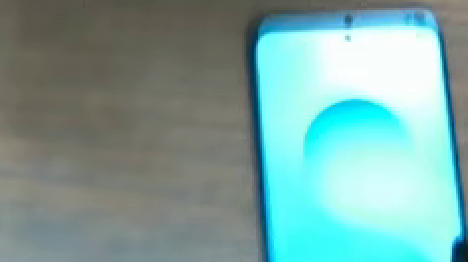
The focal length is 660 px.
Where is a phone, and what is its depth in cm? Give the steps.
Location: (360, 170)
Opposite edges: (263, 221), (462, 206)
Apparent size = √((462 − 263)² + (221 − 206)²) = 200 px
Real size ≈ 7.0 cm
Distance from the camera = focal length × real size ÷ apparent size = 660 × 7.0 ÷ 200 = 23.1 cm
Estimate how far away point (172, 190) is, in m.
0.22
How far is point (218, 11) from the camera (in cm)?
22.9
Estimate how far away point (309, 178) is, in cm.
21.6
